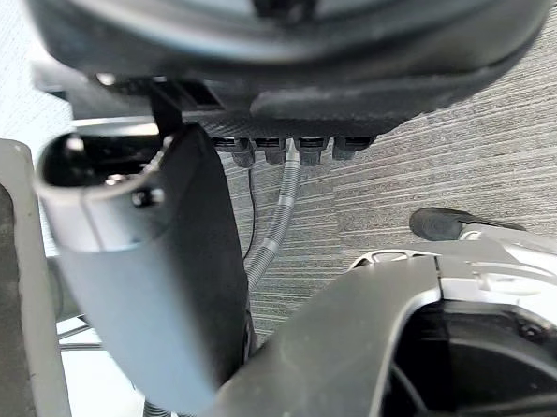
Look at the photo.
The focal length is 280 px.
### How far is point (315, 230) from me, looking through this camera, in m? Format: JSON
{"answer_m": 0.718}

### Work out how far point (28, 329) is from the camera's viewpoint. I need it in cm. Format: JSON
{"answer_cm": 22.4}

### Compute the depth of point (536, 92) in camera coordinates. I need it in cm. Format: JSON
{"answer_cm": 45.9}

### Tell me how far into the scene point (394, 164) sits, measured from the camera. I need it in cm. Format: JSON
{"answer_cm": 59.8}

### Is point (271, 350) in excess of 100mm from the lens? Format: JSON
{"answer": false}

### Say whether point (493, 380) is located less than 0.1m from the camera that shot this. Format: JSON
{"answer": true}

